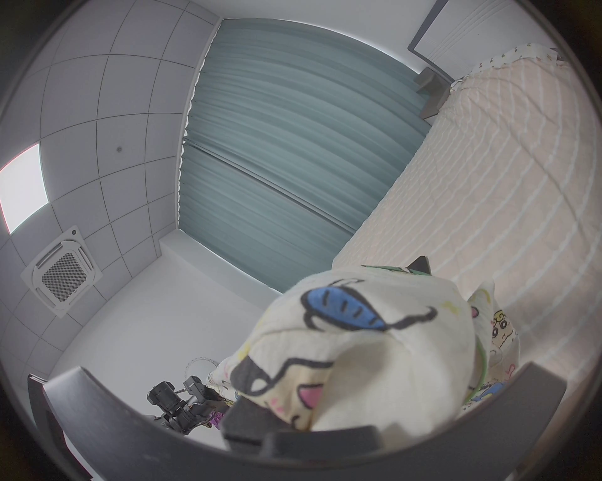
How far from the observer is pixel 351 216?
67.86 inches

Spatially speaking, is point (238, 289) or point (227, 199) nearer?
point (227, 199)

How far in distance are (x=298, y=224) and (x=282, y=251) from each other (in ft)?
1.66

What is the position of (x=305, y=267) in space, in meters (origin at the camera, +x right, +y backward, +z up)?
(0.071, -2.268, -0.385)

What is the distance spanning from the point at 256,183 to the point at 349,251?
4.197 feet

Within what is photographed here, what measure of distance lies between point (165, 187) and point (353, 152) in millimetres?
2557

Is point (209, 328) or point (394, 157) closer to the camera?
point (394, 157)

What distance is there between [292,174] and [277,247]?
3.303ft

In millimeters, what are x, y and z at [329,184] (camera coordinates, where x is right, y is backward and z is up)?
(301, -1609, 580)

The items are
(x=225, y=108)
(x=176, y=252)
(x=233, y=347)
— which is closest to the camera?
(x=225, y=108)

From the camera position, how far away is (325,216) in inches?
69.98

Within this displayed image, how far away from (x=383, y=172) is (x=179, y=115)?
250.8 centimetres

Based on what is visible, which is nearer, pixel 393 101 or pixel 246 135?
pixel 393 101

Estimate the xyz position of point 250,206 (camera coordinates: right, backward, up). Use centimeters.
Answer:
(-63.5, -198.4, 43.5)

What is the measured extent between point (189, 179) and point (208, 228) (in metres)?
0.82

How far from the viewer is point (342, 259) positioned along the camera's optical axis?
4.673ft

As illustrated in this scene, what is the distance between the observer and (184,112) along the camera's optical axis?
1.45 meters

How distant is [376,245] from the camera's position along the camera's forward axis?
963 millimetres

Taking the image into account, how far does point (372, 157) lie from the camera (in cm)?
136.5

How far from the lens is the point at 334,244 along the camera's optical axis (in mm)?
1958

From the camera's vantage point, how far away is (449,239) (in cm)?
43.2

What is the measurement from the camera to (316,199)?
68.15 inches

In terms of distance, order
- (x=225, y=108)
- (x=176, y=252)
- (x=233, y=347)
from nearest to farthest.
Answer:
1. (x=225, y=108)
2. (x=233, y=347)
3. (x=176, y=252)
